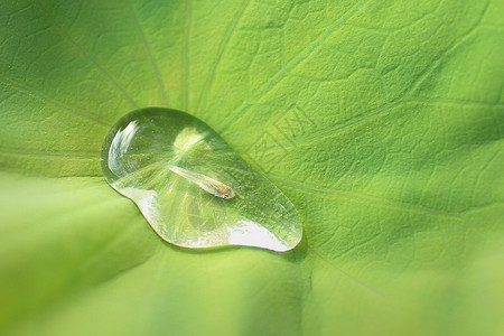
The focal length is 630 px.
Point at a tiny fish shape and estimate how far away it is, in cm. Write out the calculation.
Position in the image: (205, 183)
Edges: (168, 165), (234, 195)
Size in the image = √((234 − 168)² + (195 − 165)²) = 72 px
Actual size ≈ 1.7 cm
Depth = focal length × actual size / size in the image = 630 × 1.7 / 72 = 14.9 cm
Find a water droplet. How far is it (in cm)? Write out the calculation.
Position in the image: (186, 190)
Edges: (108, 134), (298, 242)
Size in the image = √((298 − 108)² + (242 − 134)²) = 219 px
Actual size ≈ 5.1 cm
Depth = focal length × actual size / size in the image = 630 × 5.1 / 219 = 14.7 cm
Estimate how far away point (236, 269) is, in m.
0.14
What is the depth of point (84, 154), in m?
0.15
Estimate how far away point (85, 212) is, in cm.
13.6
